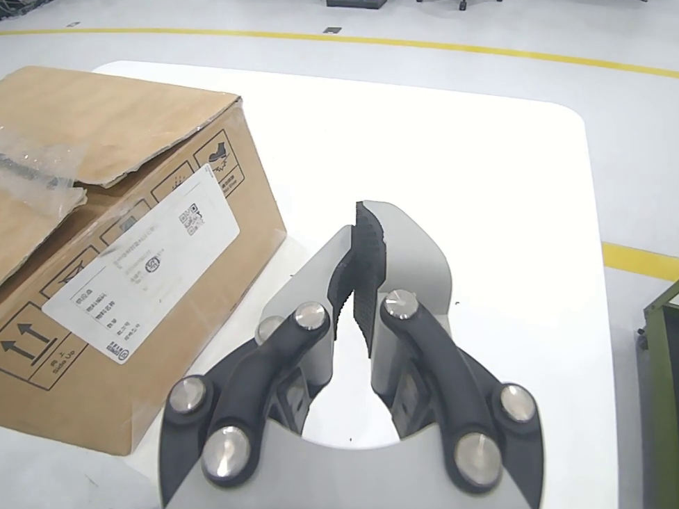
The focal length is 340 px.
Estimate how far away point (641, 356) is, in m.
0.845
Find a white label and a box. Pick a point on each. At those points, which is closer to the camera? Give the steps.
White label: at (114, 302), depth ≈ 20.4 cm
Box: at (74, 297), depth ≈ 18.1 cm
Depths: 18.1 < 20.4
Closer to the camera: box
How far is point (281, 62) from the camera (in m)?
2.114
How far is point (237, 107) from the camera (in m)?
0.254
